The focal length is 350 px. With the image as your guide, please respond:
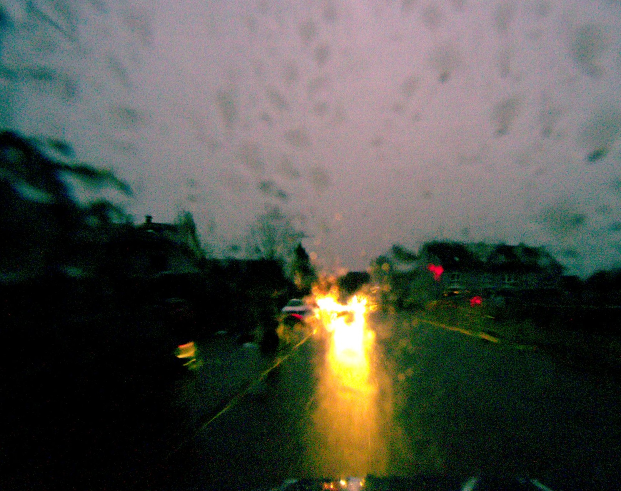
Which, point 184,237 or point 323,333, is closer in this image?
point 323,333

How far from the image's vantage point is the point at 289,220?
13.5 m

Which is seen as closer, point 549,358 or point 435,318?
point 549,358

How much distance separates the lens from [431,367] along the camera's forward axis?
7.81 m

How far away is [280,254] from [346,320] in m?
14.2

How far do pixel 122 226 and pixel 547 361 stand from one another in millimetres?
43065

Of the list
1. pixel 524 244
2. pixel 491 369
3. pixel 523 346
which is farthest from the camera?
pixel 524 244

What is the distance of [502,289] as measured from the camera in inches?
2058

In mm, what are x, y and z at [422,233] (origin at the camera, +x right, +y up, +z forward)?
(6685, 692, 20510)

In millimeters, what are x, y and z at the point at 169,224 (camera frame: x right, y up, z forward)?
(-15589, 2081, 42831)

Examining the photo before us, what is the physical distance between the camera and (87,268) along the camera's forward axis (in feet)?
74.0

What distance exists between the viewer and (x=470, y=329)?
45.9ft

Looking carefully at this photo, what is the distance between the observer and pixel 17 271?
1931 cm

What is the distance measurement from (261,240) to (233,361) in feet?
17.6

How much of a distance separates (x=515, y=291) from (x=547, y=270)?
12155 mm

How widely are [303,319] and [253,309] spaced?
118 inches

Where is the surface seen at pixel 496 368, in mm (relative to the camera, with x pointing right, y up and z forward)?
(4236, -2751, 7178)

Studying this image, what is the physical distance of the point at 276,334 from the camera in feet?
34.4

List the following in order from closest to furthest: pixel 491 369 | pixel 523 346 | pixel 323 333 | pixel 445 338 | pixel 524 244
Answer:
pixel 491 369
pixel 523 346
pixel 445 338
pixel 323 333
pixel 524 244

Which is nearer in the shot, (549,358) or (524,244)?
(549,358)

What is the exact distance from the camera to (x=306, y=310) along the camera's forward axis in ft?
70.1

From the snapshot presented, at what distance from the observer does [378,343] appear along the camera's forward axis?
41.9 ft

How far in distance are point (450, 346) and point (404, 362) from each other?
307cm
